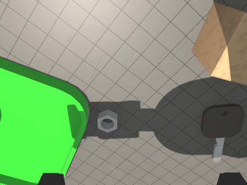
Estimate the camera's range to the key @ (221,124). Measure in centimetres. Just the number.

14.0

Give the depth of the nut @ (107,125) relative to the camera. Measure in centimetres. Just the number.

14.2

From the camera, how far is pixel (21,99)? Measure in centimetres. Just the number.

13.3

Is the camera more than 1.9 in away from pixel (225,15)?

Yep.

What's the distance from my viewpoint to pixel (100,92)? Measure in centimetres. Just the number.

13.3

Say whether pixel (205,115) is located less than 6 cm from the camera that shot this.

Nope.

